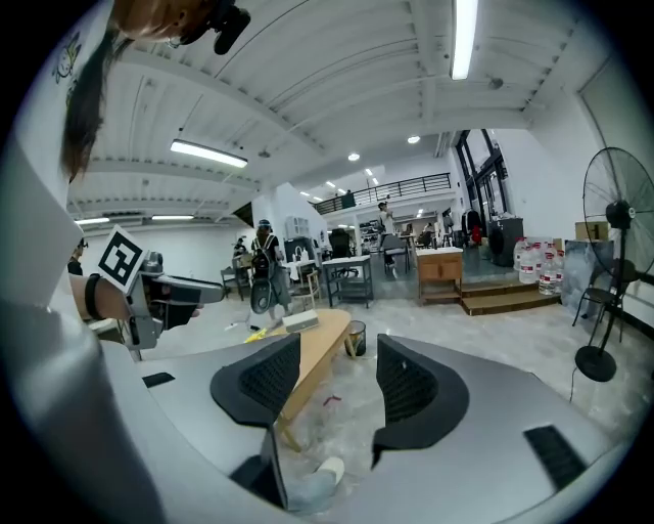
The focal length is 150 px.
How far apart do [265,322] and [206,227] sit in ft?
14.971

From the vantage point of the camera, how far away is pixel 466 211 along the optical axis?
14.840ft

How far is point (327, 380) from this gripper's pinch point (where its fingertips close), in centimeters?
127.5

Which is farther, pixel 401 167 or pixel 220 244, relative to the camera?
pixel 401 167

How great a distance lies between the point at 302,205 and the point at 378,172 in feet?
12.667

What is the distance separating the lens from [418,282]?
2.215 meters

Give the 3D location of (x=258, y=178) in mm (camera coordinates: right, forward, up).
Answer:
(-1844, 3199, 1971)

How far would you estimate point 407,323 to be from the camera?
163.3 cm

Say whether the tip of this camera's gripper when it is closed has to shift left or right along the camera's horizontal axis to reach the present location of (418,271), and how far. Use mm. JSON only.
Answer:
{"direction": "right", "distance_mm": 1137}

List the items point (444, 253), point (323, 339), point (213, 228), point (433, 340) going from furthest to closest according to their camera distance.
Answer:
point (213, 228) → point (444, 253) → point (433, 340) → point (323, 339)

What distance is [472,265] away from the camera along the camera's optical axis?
7.832 feet

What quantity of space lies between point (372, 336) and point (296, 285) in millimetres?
2141

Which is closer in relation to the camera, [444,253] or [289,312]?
[444,253]

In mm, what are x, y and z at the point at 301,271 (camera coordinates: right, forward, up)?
(-632, 2884, -202)

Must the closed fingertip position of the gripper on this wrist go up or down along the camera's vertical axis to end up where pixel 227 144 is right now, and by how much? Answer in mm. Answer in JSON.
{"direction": "up", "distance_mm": 1922}

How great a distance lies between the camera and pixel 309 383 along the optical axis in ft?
2.026

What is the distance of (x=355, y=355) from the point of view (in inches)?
48.10

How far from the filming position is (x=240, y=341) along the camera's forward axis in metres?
1.678

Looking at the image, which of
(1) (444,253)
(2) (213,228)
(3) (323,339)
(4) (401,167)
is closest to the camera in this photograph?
(3) (323,339)

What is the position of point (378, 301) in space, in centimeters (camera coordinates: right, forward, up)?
(72.4, 247.9, -67.2)

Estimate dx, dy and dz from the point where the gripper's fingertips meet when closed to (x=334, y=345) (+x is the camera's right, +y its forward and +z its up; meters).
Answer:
(0.003, 0.758, -0.457)

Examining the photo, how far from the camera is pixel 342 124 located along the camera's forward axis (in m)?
1.933

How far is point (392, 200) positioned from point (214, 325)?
7202 mm

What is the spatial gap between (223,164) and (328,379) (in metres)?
3.719

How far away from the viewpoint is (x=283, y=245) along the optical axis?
3552mm

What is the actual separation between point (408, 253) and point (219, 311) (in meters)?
4.233

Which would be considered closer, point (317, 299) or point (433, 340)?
point (433, 340)
